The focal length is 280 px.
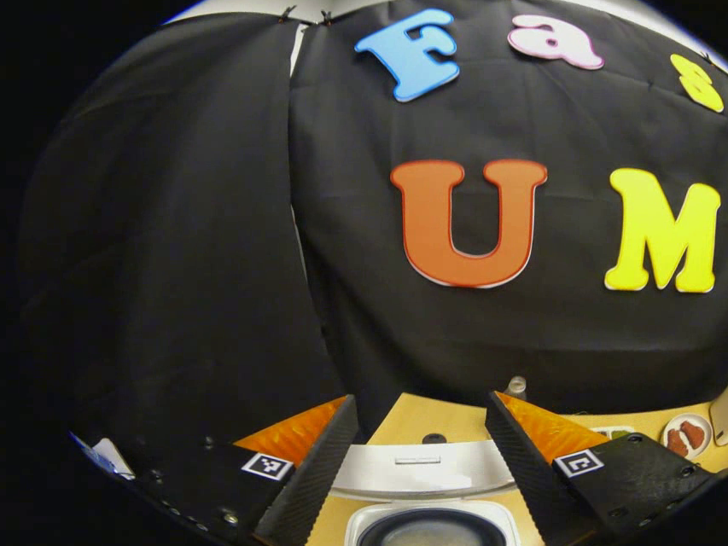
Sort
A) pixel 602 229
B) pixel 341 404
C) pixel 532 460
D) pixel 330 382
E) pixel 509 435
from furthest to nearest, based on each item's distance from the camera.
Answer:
pixel 330 382, pixel 602 229, pixel 341 404, pixel 509 435, pixel 532 460

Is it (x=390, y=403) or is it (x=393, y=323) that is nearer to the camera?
(x=393, y=323)

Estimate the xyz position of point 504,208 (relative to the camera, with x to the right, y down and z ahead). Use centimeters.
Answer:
(25.5, -14.0, 44.3)

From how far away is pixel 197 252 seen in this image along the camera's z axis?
49.0 centimetres

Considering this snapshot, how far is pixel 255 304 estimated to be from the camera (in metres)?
0.584

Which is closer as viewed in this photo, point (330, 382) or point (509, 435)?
point (509, 435)

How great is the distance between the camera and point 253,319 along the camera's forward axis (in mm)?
586

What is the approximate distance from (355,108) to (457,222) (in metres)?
0.378

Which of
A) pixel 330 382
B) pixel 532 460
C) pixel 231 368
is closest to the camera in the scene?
pixel 532 460

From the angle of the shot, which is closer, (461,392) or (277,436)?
(277,436)

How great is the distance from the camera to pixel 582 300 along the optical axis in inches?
15.79

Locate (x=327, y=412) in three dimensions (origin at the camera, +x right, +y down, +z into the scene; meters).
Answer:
(-0.023, 0.081, 0.125)

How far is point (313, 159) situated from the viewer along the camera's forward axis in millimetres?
574

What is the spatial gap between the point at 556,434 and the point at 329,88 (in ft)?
2.484

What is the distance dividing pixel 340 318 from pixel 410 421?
0.336 m

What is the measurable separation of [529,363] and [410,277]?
0.342 metres

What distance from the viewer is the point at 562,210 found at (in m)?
0.387

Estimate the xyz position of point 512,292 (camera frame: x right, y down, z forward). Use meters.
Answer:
(0.288, 0.042, 0.474)

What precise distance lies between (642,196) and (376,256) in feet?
1.898

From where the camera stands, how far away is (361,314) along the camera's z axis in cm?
67.1

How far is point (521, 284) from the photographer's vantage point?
1.513 feet

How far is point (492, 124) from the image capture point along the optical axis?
0.407 metres

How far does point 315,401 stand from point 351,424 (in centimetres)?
67.4
